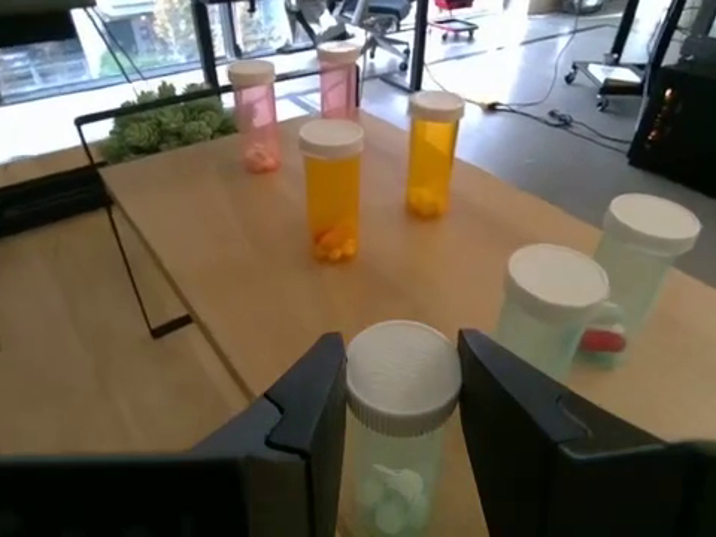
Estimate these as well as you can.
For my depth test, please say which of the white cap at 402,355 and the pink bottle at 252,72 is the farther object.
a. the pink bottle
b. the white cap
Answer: a.
